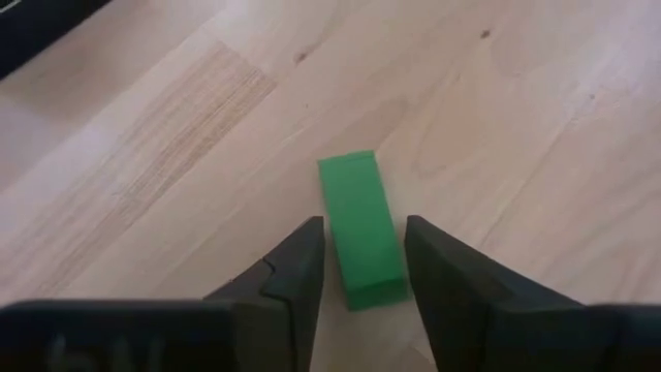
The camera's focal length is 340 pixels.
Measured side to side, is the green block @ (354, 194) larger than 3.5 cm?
no
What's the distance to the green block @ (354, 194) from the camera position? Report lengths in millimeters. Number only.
103
